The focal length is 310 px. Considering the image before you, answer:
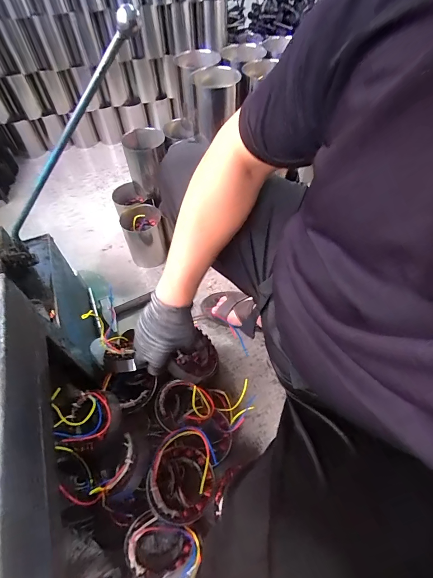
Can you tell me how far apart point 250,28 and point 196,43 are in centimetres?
59.5

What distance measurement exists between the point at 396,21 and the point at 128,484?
65.3cm

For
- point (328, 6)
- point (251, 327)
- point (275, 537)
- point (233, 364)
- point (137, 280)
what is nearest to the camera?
point (275, 537)

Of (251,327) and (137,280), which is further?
(137,280)

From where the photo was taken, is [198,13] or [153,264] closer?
[153,264]

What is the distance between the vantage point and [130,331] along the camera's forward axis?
2.591 ft

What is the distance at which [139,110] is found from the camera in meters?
1.416

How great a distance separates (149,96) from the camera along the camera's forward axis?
137.0 cm

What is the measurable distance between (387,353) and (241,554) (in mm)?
171

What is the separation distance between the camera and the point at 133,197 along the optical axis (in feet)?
3.486

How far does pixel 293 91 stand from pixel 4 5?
1447 millimetres

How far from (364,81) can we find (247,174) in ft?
0.669

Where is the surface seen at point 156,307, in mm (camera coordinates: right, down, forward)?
(-98, 30, 516)

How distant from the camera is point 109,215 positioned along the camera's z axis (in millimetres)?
1167

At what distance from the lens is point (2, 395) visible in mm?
343

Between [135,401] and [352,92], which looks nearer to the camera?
[352,92]

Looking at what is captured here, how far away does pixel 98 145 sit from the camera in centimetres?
141.0

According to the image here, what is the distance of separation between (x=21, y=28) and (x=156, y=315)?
3.780 ft

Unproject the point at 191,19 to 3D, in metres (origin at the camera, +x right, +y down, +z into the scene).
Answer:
(-0.094, -0.988, 1.148)

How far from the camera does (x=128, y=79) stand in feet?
4.066

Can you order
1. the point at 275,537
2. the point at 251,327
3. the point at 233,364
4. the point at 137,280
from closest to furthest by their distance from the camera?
the point at 275,537, the point at 251,327, the point at 233,364, the point at 137,280

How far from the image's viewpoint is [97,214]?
116.9 centimetres

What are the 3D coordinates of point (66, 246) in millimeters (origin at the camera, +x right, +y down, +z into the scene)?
(-502, -142, 1049)
